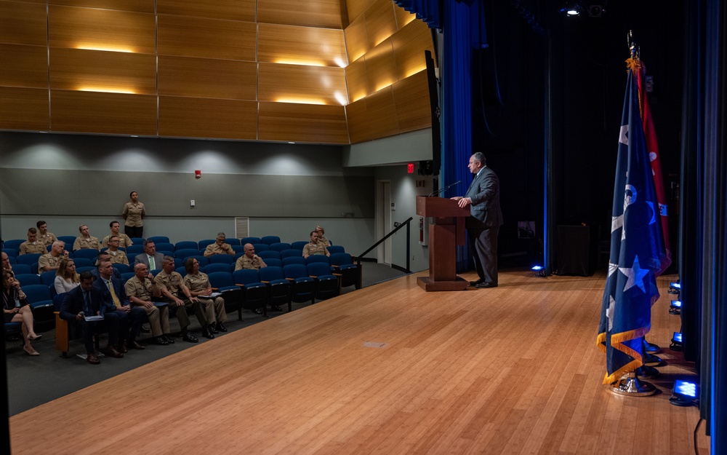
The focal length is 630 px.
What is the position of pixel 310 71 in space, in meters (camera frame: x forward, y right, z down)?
(13.42, -1.14, -3.32)

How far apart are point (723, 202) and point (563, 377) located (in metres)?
2.09

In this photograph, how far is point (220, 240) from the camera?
33.8ft

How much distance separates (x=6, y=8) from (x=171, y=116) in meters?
3.50

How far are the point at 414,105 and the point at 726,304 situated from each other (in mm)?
8892

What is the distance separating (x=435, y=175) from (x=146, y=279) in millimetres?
4456

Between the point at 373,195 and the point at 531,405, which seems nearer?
the point at 531,405

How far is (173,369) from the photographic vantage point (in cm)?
479

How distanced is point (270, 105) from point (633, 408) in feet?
35.5

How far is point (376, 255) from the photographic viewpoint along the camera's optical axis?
14680 mm

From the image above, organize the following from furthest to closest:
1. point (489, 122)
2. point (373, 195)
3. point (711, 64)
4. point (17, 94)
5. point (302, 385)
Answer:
point (373, 195) > point (17, 94) > point (489, 122) > point (302, 385) > point (711, 64)

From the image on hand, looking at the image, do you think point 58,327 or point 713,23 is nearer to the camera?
point 713,23

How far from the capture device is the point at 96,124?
41.0 feet

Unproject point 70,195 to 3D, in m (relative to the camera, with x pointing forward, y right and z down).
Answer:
(13.09, -6.09, -0.67)

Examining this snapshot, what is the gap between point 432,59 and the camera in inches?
360

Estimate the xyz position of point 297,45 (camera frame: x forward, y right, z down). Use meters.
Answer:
(13.42, -1.40, -3.88)

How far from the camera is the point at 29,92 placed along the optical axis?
39.5ft

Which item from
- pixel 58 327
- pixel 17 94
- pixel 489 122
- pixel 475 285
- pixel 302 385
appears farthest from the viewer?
pixel 17 94

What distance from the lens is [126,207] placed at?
13.0 m

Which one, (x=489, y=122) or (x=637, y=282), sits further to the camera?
(x=489, y=122)

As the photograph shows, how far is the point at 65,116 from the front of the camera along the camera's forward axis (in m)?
12.3

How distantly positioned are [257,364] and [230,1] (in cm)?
1021

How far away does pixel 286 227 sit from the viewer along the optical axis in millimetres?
14383
